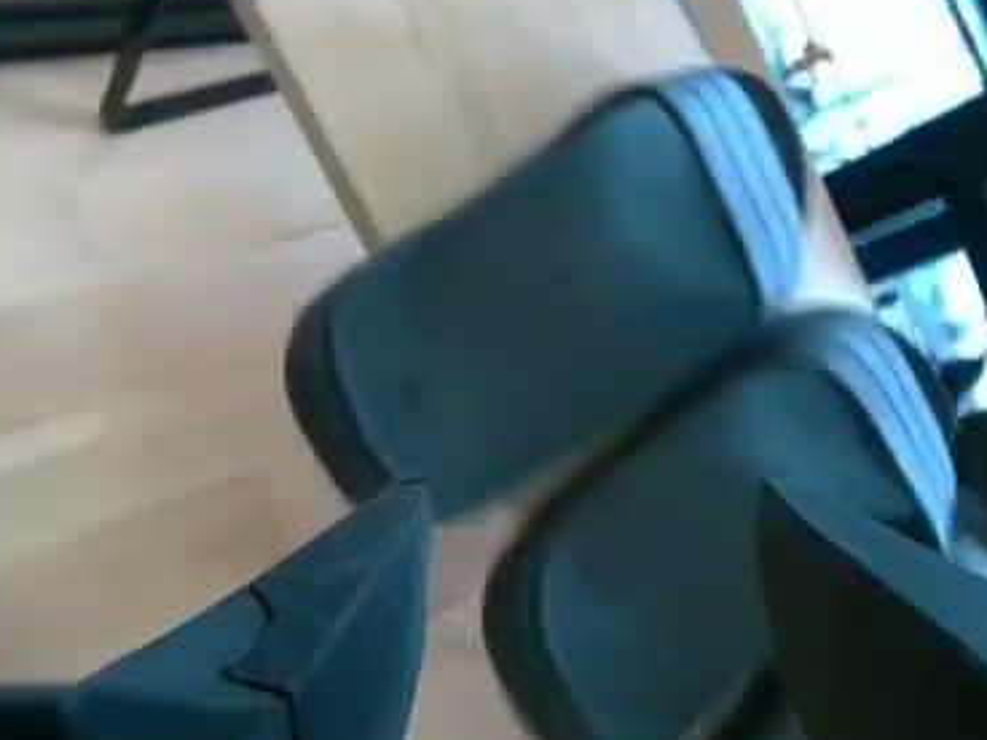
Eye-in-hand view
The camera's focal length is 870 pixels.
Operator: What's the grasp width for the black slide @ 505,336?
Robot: Somewhere near 0.083 m.
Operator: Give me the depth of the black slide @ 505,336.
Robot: Roughly 0.248 m from the viewpoint.
